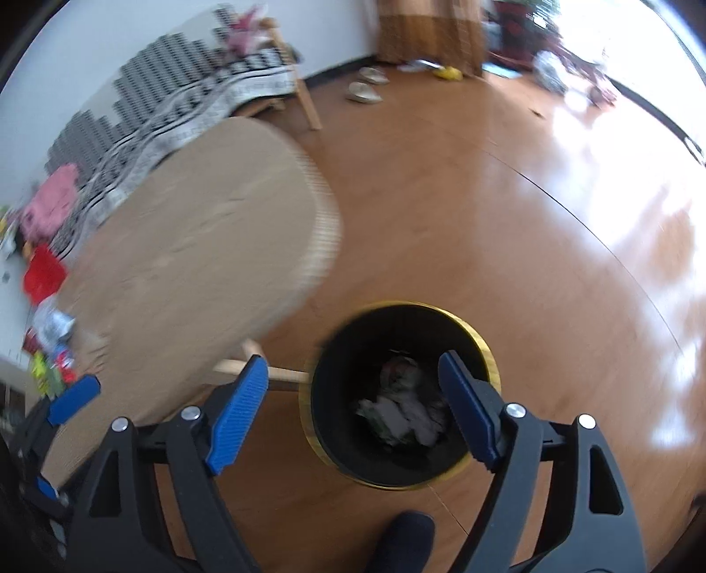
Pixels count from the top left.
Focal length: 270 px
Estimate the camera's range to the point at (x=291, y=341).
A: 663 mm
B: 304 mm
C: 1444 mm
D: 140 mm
A
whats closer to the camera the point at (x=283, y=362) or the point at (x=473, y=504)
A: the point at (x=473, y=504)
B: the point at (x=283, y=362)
A
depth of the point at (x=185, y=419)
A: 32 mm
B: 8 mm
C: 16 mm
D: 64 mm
D
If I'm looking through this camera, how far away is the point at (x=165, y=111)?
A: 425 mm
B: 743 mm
B
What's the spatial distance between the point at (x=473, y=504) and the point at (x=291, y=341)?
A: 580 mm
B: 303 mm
A
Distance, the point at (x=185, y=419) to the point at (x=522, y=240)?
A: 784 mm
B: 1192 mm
A
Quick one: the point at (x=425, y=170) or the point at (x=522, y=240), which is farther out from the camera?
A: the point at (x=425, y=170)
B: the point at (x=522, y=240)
A
